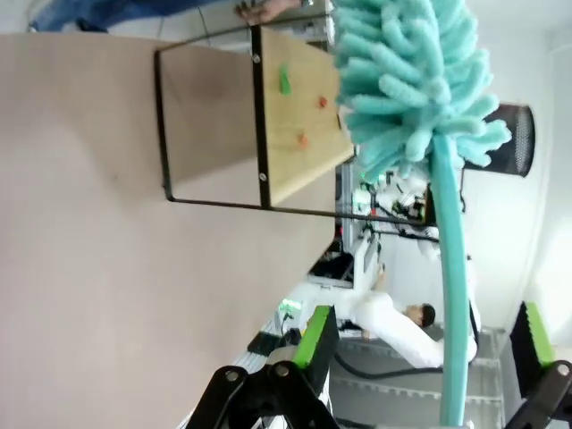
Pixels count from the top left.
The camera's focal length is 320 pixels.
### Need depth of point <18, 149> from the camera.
24.1 cm

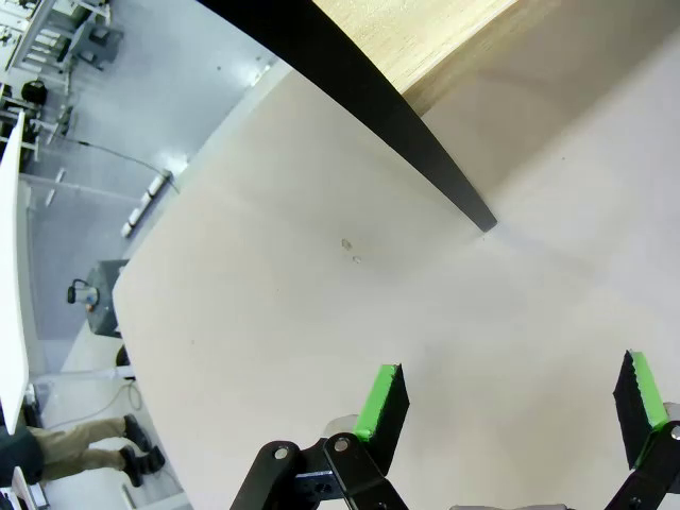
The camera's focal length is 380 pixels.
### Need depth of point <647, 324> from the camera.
19.4 cm

